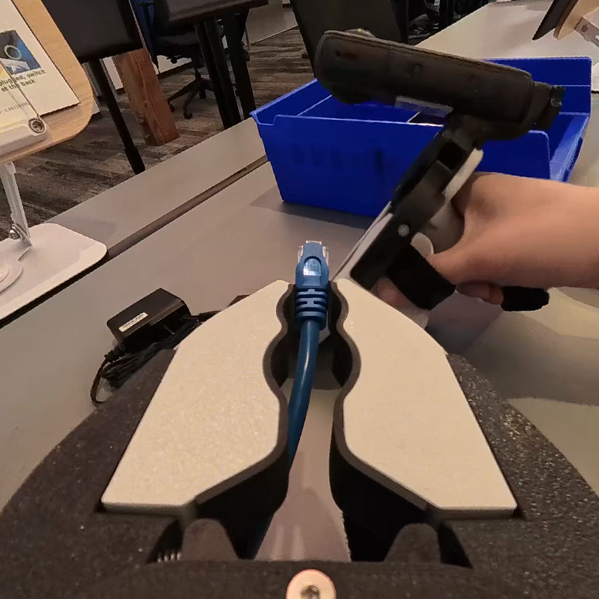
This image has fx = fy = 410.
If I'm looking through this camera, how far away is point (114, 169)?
2.848 m
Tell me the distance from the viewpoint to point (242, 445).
0.072 m
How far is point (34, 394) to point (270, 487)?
0.312 m
